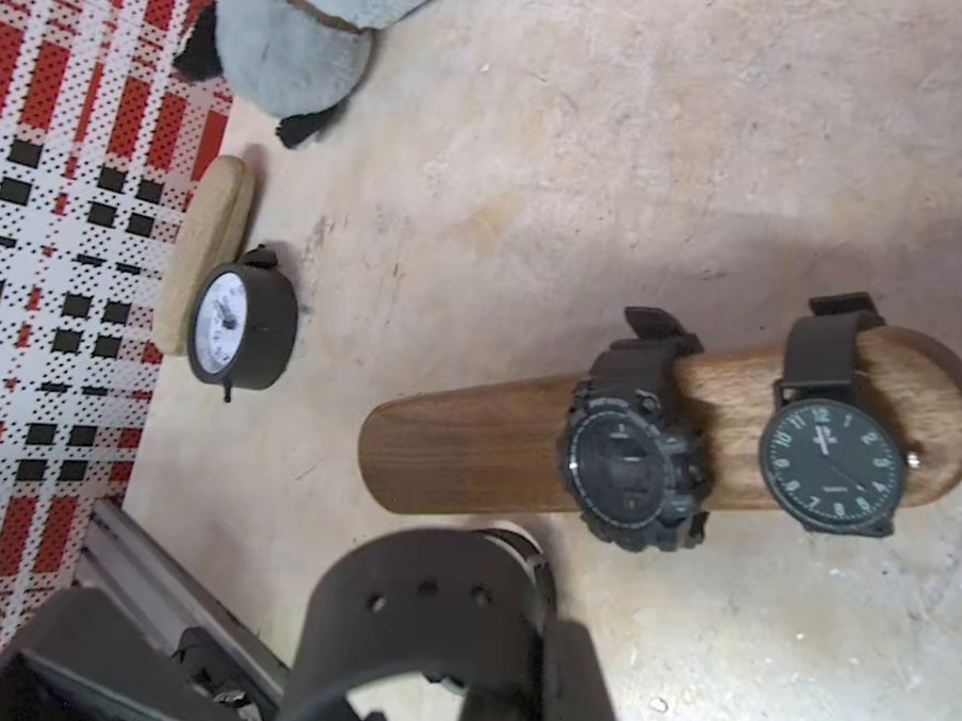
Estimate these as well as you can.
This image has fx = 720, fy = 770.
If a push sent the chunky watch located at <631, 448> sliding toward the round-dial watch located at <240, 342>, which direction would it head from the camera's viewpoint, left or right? left
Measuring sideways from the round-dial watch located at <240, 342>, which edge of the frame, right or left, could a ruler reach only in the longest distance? right
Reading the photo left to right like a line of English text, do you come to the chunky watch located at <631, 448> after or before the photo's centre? after
